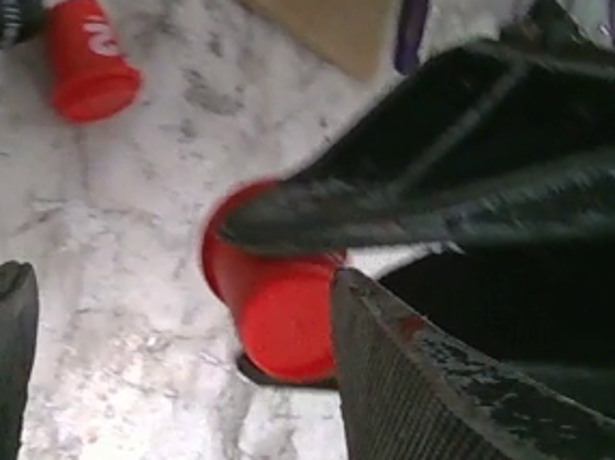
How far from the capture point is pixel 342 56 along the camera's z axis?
43.8 centimetres

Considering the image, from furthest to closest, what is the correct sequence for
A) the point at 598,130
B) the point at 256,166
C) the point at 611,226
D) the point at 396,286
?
the point at 256,166
the point at 396,286
the point at 598,130
the point at 611,226

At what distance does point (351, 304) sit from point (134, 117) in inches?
9.49

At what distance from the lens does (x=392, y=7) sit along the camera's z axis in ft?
1.550

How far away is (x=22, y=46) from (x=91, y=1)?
33 mm

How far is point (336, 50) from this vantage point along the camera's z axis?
43.4 centimetres

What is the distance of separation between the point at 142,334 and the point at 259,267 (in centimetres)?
17.3

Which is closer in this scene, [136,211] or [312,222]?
[312,222]

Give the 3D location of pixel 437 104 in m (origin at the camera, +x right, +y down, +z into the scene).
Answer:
(0.031, -0.031, 0.208)

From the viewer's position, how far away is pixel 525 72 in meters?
0.198

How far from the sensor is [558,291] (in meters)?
0.210

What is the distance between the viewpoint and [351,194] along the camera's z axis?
0.594 feet

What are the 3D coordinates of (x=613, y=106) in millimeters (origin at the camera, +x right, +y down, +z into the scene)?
(65, -27, 188)

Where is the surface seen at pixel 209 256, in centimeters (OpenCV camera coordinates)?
(-2.3, 0.6, 19.5)

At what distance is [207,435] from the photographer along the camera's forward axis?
34.7 cm

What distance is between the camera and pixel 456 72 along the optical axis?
21.1 cm

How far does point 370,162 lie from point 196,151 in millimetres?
187

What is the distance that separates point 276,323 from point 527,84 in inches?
3.16

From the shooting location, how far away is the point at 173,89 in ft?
1.201

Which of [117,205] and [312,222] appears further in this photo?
[117,205]

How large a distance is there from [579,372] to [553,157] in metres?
0.046

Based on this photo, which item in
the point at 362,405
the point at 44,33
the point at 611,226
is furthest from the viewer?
the point at 44,33

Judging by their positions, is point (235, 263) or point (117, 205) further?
point (117, 205)
